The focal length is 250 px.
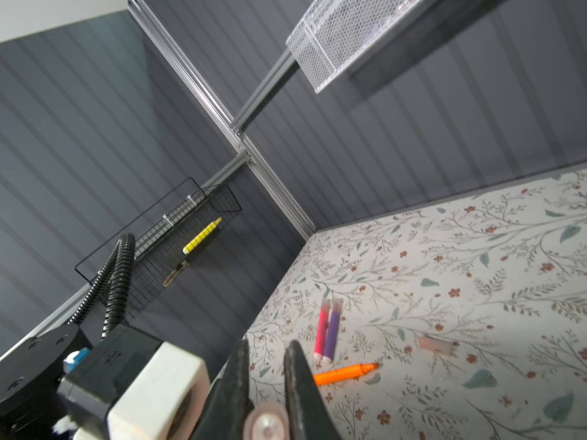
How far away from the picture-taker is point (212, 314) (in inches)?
27.99

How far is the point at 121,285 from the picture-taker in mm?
129

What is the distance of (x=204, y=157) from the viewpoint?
785mm

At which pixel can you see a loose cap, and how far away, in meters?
[436,345], 0.352 meters

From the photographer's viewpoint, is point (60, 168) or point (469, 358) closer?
point (469, 358)

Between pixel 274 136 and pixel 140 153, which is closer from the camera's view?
pixel 140 153

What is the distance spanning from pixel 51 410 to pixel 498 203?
0.634m

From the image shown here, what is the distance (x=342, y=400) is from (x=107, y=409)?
38.5cm

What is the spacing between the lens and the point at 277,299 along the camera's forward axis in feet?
2.420

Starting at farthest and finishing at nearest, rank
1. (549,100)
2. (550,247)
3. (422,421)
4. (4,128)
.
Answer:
(4,128) > (549,100) > (550,247) > (422,421)

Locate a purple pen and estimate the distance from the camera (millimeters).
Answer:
(332, 329), 492 millimeters

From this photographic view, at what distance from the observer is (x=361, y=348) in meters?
0.434

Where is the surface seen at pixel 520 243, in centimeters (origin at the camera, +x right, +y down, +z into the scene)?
(33.4, 3.2, 40.3)

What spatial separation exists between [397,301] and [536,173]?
1.147 feet

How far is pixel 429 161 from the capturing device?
1.956ft

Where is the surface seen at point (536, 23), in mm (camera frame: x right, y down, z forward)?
(351, -268, 392)

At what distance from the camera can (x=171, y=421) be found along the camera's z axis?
8.4 centimetres

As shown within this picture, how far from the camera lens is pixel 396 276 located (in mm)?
508

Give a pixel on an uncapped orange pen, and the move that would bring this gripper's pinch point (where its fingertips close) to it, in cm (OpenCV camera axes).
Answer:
(345, 373), offset (9.0, 17.7, 30.8)

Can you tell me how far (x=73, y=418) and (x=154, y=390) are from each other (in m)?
0.043
